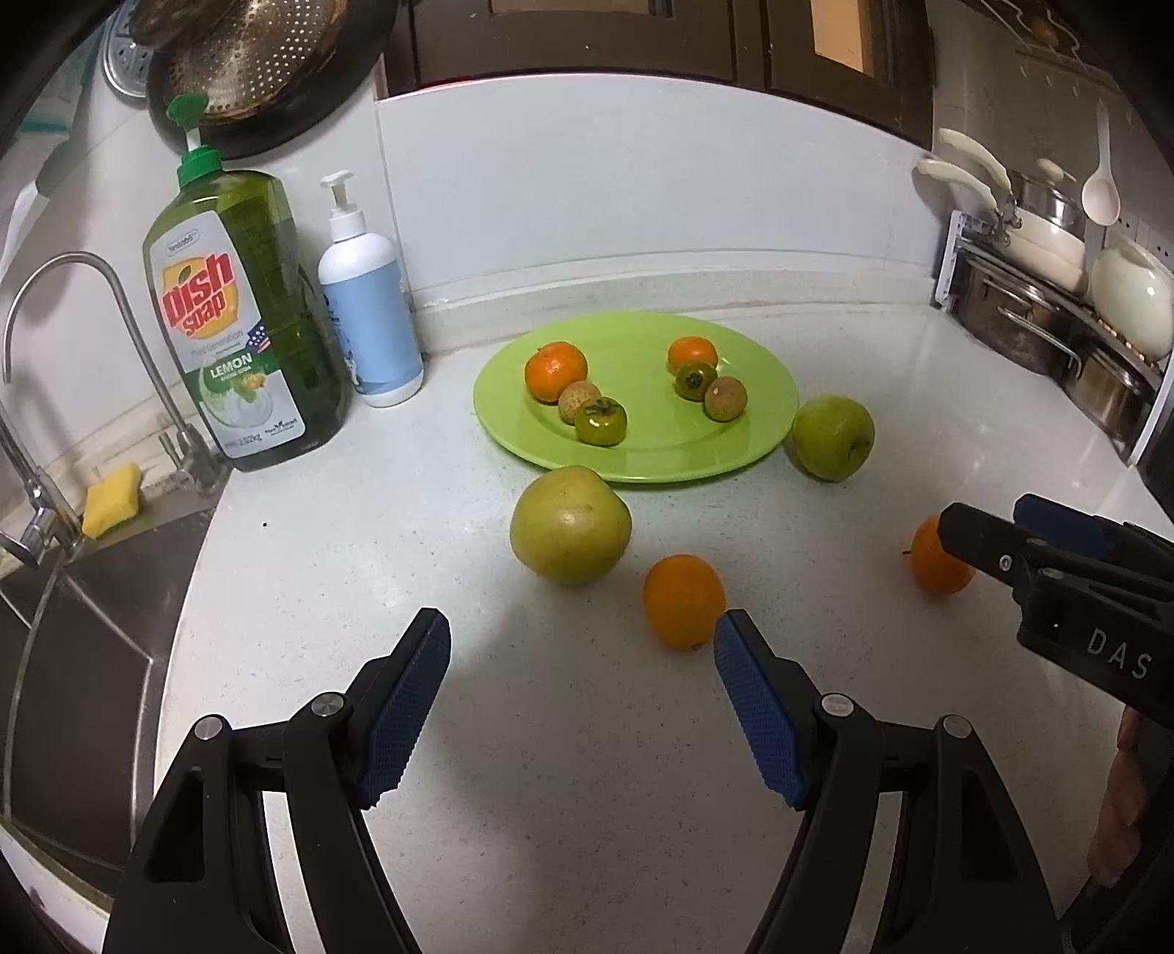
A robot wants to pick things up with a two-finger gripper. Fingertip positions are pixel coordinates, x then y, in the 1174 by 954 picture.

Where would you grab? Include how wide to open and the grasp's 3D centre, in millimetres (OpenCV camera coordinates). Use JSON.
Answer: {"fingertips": [[768, 449], [881, 451]], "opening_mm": 79, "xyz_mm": [144, -28, 233]}

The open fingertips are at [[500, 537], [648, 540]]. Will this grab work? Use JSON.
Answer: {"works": true}

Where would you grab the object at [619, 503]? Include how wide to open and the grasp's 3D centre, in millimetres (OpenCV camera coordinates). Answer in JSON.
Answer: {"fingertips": [[486, 561], [654, 525]], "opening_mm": 76, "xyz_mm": [-4, 20, 197]}

